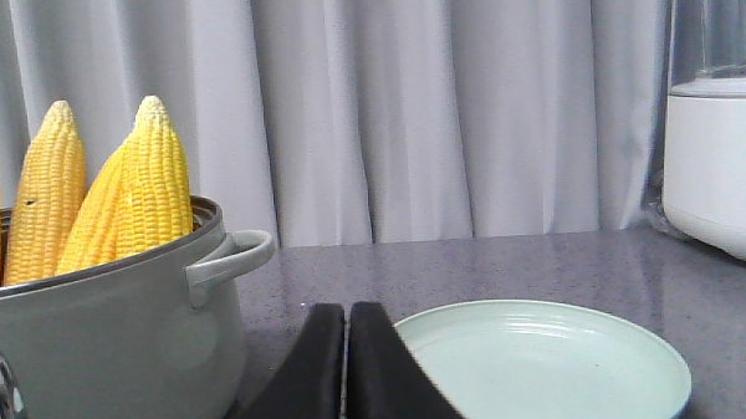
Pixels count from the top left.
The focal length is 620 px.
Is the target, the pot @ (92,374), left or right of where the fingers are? left
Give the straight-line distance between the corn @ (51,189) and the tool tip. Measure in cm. 38.7 cm
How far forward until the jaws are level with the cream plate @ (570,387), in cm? 22.4 cm
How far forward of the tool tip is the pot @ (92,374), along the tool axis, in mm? 146 mm
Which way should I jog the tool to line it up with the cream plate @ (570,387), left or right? right
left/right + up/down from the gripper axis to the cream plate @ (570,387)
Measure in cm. right by 14.5 cm, down by 18.8 cm
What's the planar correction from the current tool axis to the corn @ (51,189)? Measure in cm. left by 20.8 cm, down by 8.5 cm
